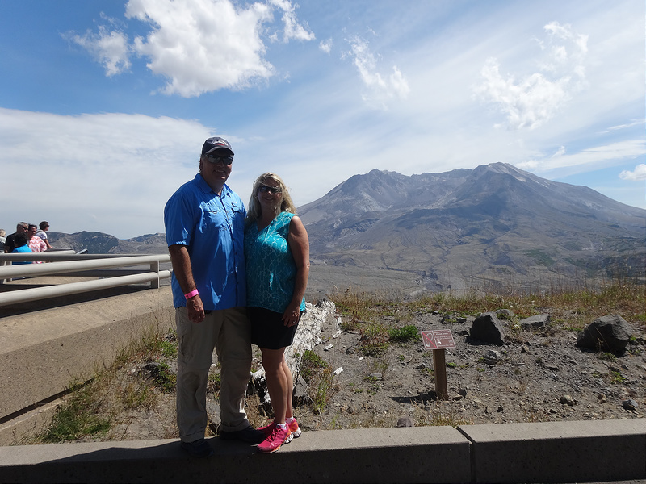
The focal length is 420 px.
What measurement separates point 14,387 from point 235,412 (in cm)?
187

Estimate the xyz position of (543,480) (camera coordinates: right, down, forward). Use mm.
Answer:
(1468, 1592, 2812)

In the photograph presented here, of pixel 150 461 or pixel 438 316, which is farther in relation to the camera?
pixel 438 316

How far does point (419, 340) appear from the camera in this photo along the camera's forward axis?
6.57 meters

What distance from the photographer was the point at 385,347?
20.6ft

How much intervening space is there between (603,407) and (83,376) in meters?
4.97

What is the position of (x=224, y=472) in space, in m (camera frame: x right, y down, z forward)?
(-0.63, 1.48, 2.71)

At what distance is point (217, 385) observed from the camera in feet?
14.1

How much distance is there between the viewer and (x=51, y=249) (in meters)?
11.1

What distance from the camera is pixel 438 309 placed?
350 inches

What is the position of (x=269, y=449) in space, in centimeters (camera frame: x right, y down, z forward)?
(-35, 134, 272)

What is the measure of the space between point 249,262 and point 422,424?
6.65 ft

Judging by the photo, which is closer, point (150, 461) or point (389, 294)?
point (150, 461)

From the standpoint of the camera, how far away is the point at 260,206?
3.09m

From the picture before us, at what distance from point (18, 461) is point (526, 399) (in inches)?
170

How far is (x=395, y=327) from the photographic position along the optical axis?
754 cm

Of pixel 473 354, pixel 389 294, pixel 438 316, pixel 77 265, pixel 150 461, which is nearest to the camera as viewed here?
pixel 150 461

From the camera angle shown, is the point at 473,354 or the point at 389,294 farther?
the point at 389,294

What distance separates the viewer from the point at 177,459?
2.71 m

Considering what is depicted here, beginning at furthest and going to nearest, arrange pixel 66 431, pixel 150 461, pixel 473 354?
pixel 473 354 > pixel 66 431 > pixel 150 461

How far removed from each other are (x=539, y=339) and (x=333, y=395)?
3519mm

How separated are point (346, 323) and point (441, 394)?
355cm

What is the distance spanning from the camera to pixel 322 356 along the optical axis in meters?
6.04
